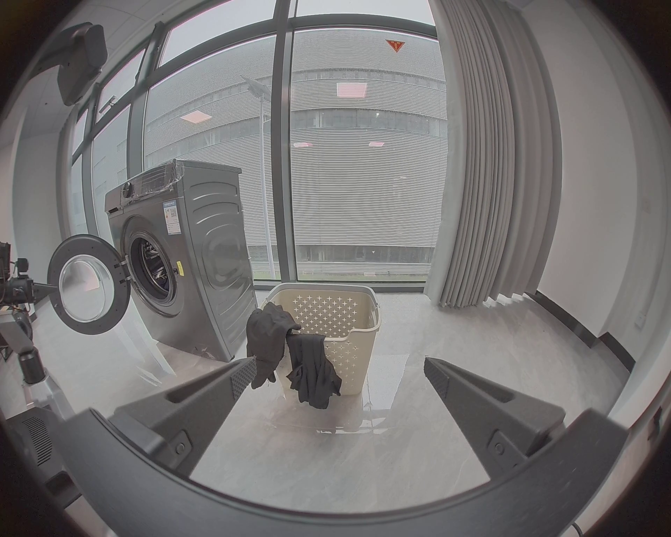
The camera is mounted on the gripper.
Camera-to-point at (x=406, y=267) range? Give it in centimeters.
132.2 centimetres

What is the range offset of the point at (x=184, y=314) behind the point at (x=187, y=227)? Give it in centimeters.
11.8 centimetres

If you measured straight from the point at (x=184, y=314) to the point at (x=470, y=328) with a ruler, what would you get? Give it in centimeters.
146.3 centimetres

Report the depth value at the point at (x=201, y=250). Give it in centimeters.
55.2 centimetres

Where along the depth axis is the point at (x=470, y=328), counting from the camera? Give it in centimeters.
89.6 centimetres

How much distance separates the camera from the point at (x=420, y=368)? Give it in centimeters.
69.2 centimetres

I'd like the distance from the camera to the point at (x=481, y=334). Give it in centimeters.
83.4 centimetres

